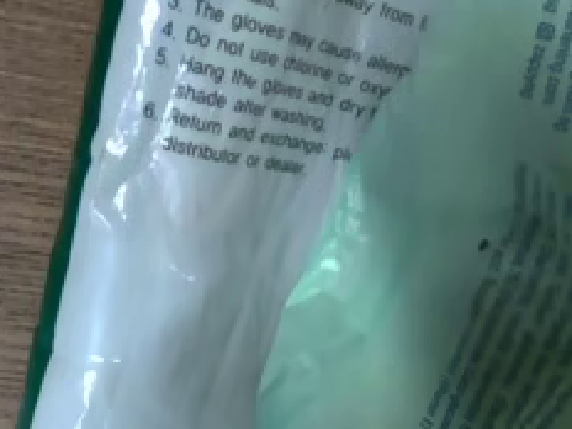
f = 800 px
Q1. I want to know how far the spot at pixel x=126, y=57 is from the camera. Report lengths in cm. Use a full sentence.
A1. The spot at pixel x=126, y=57 lies at roughly 10.5 cm from the camera.

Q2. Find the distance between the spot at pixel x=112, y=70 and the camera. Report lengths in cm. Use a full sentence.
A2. The depth of the spot at pixel x=112, y=70 is 10.6 cm.

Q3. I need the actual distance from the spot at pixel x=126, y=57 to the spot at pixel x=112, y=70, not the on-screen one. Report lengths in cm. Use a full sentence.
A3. The estimated distance from the spot at pixel x=112, y=70 to the spot at pixel x=126, y=57 is 0.3 cm.

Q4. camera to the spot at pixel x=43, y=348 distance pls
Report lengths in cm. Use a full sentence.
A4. From where the picture was taken, the spot at pixel x=43, y=348 is about 11.7 cm away.

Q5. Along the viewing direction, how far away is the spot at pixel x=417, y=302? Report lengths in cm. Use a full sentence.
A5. The photo places the spot at pixel x=417, y=302 at a depth of 9.5 cm.

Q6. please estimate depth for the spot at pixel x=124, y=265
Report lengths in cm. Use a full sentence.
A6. The camera is separated from the spot at pixel x=124, y=265 by 11.0 cm.

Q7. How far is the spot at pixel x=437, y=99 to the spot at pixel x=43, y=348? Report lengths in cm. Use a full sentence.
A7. A string stretched from the spot at pixel x=437, y=99 to the spot at pixel x=43, y=348 would measure 6.7 cm.

